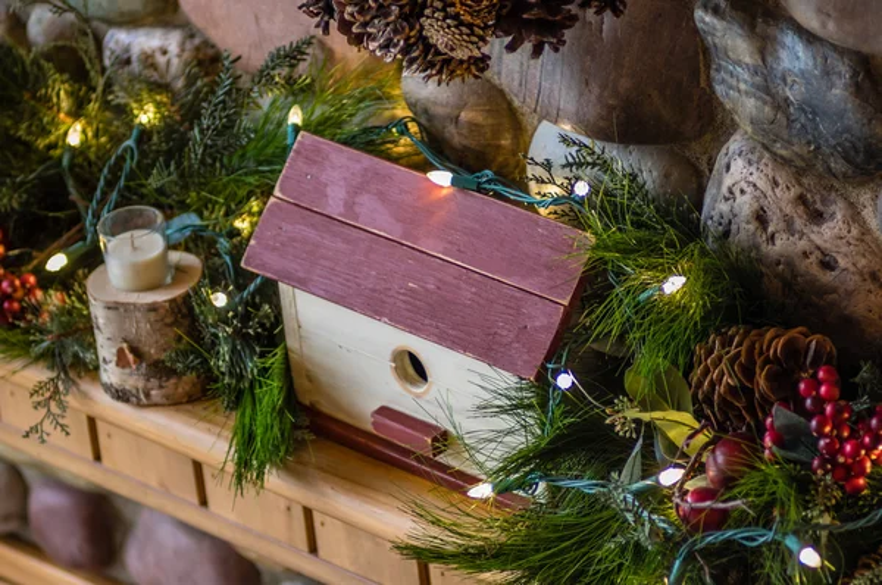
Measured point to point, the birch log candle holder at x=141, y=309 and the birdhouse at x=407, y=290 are 0.25 meters apart.
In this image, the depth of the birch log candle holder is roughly 1.56 meters.
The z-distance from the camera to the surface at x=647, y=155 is 1.46 meters.
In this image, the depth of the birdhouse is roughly 1.43 meters.
